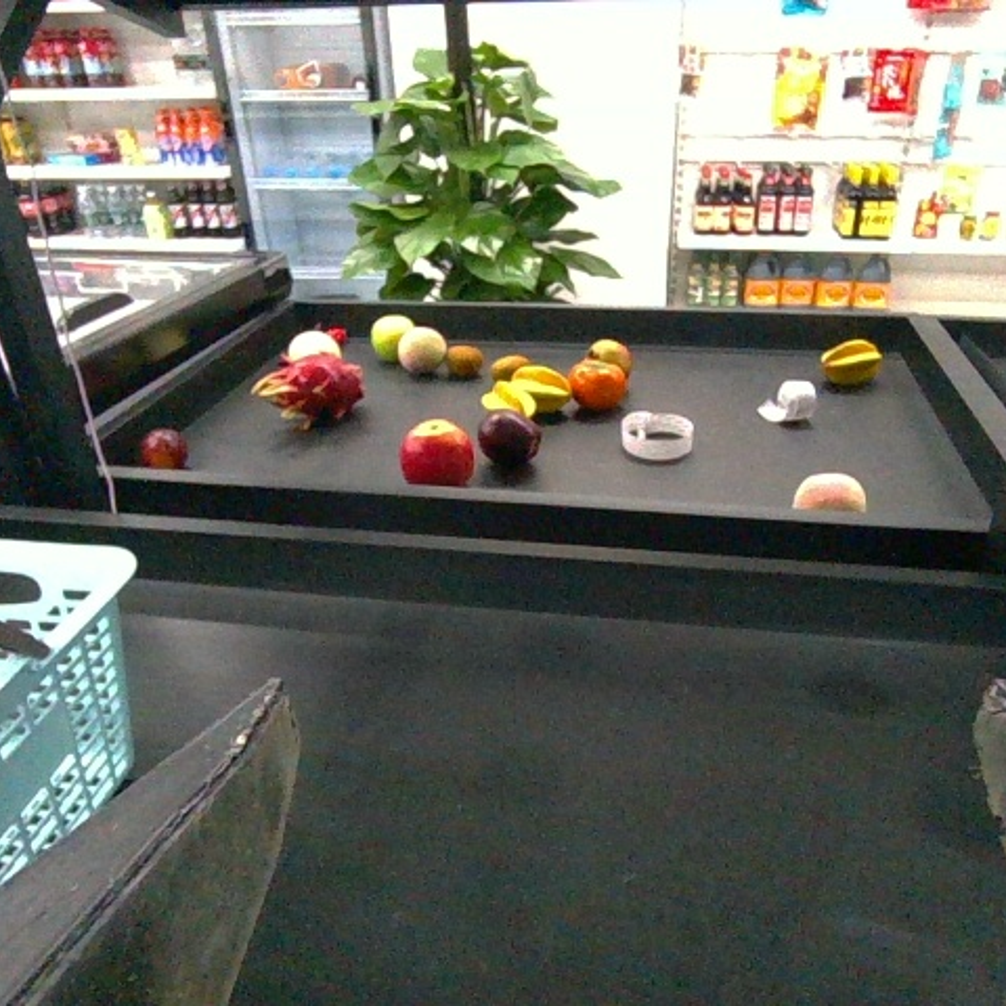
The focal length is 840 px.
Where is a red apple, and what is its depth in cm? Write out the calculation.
Pixel: (434, 449)
Edge pixels: (401, 452), (472, 452)
Size in pixels = 472 − 401 = 71 px
Physical size ≈ 9.1 cm
Distance = focal length × physical size / size in pixels = 840 × 9.1 / 71 = 107.7 cm
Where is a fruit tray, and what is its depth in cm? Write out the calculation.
Pixel: (914, 439)
Edge pixels: (134, 395), (996, 444)
Size in pixels = √((996 − 134)² + (444 − 395)²) = 863 px
Physical size ≈ 119.1 cm
Distance = focal length × physical size / size in pixels = 840 × 119.1 / 863 = 115.9 cm
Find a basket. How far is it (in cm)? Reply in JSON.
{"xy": [7, 745], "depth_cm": 50.2}
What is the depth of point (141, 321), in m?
1.371
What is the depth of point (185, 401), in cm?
129.6
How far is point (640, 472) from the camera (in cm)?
111.3
